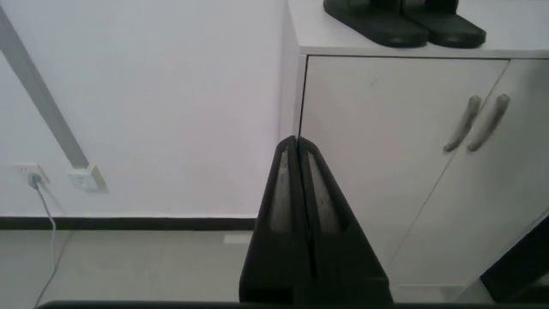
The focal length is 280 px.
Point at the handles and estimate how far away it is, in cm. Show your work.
Position in the image: (461, 124)
Opposite edges: (449, 151), (478, 97)
Size in pixels = √((478 - 449)² + (151 - 97)²) = 61 px
Actual size ≈ 8.6 cm
Distance = focal length × actual size / size in pixels = 280 × 8.6 / 61 = 39.5 cm
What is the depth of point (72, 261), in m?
0.864
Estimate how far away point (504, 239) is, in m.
0.586
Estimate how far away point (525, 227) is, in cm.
56.0
